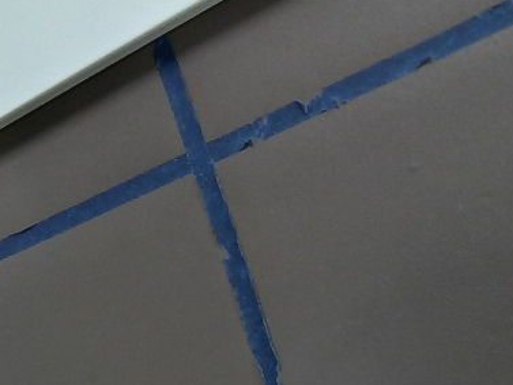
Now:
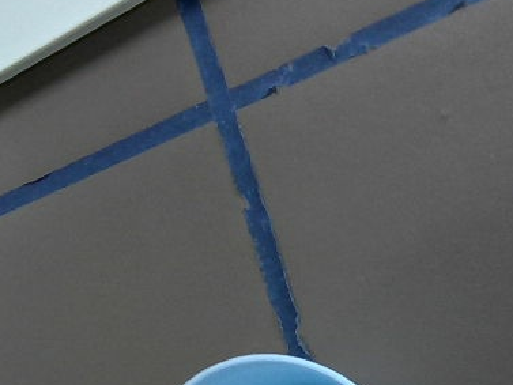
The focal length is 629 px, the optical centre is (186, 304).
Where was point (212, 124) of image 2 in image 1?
[191, 176]
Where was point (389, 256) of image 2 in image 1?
[365, 305]
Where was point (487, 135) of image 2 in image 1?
[456, 186]
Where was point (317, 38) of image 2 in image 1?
[290, 93]
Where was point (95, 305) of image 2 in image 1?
[81, 354]
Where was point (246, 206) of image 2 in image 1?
[226, 256]
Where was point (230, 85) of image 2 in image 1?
[207, 138]
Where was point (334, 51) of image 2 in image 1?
[306, 105]
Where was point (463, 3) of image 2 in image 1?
[429, 59]
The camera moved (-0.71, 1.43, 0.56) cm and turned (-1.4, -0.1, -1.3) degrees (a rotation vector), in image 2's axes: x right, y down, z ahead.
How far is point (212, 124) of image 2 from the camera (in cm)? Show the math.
In image 1: (191, 176)
Lens distortion: small
With the camera's turn undone = (191, 176) rotated by (1.4, 0.1, 1.3) degrees = (195, 160)
Shift in y = 160 - 124 = 36 px
Pixels from centre = 160 - 304 = -144 px
Depth = (focal length * move down - pixels from centre * move ahead) / shift = (629 * 1.43 - (-144) * 0.56) / 36 = (899.47 - (-80.64)) / 36 = 980.11 / 36 = 27.2 cm
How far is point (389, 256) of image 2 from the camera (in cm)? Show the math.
In image 1: (365, 305)
Lens distortion: small
With the camera's turn undone = (365, 305) rotated by (1.4, 0.1, 1.3) degrees = (366, 294)
Shift in y = 294 - 256 = 38 px
Pixels from centre = 294 - 304 = -10 px
Depth = (focal length * move down - pixels from centre * move ahead) / shift = (629 * 1.43 - (-10) * 0.56) / 38 = (899.47 - (-5.6)) / 38 = 905.07 / 38 = 23.8 cm
